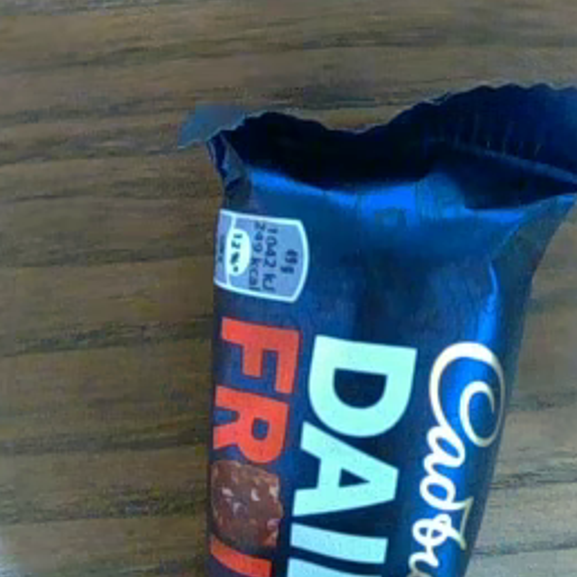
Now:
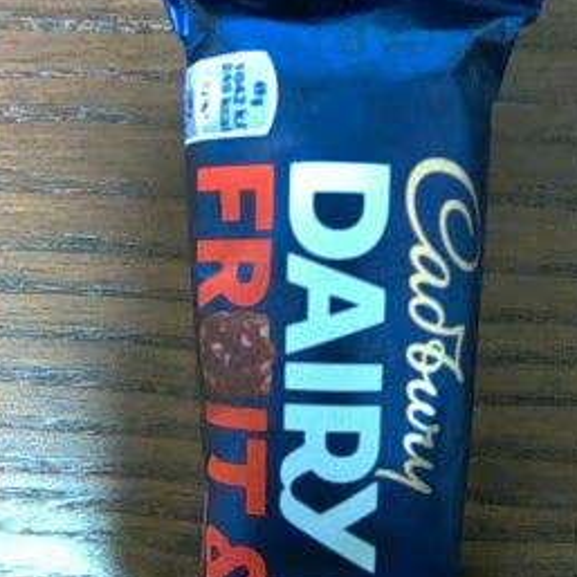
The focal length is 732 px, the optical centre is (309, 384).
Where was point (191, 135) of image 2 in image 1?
moved
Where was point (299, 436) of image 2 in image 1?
moved
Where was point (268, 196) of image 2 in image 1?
moved
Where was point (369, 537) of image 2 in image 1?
moved
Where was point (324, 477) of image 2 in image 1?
moved
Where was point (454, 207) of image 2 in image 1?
moved
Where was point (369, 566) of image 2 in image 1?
moved
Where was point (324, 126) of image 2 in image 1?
moved
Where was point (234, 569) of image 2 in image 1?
moved
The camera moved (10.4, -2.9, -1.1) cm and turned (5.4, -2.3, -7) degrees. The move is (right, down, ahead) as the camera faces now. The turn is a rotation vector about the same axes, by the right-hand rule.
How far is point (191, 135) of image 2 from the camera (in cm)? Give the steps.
Match in image 1: it moved, so can't triangulate
Estimated depth ≈ 7.5 cm
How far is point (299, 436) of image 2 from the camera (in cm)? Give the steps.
Match in image 1: it moved, so can't triangulate
Estimated depth ≈ 7.2 cm
